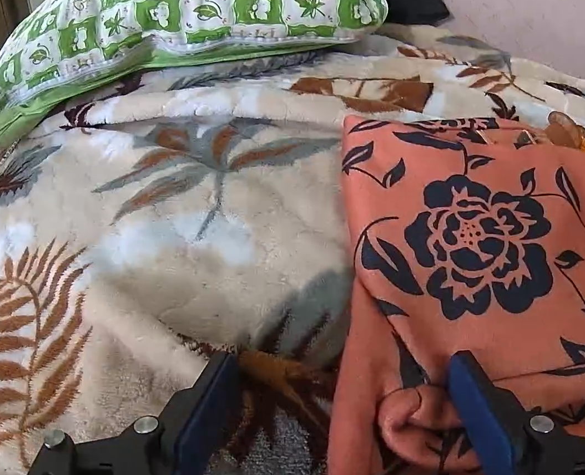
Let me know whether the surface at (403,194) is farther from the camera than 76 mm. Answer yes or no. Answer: Yes.
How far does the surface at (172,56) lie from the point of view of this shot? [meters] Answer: 0.304 m.
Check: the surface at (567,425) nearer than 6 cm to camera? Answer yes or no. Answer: No.
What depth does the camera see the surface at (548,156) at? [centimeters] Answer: 16.3 cm.
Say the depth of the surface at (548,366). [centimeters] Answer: 8.8 cm.
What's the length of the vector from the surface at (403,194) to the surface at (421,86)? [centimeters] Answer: 16.8 cm.
